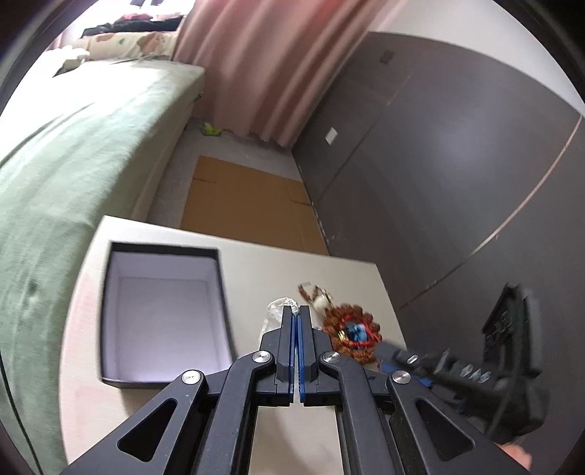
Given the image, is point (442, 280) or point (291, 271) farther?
point (442, 280)

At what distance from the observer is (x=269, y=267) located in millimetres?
282

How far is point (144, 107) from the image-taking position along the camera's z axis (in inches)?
15.60

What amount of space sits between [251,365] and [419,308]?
2.252 ft

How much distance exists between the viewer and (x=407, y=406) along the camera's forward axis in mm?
51

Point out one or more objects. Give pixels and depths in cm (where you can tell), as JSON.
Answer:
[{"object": "open box", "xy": [161, 314], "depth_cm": 17.9}, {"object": "crumpled clear wrapper", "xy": [278, 305]}]

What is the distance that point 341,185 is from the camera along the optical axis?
1.047 meters

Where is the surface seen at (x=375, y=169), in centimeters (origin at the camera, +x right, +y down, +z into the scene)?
(33.9, -35.3, 85.4)

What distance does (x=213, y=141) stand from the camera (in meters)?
1.240

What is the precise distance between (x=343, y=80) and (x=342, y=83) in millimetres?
19

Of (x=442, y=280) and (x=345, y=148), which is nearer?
(x=442, y=280)

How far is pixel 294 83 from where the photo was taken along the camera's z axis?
1110mm

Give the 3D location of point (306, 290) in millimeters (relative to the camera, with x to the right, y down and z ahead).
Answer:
(15, 47, 287)

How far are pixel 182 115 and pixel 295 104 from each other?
806 millimetres

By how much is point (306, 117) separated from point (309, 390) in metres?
1.655

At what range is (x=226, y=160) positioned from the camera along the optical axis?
3.825ft

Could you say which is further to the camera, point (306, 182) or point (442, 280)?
point (306, 182)

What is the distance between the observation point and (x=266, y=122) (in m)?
1.325
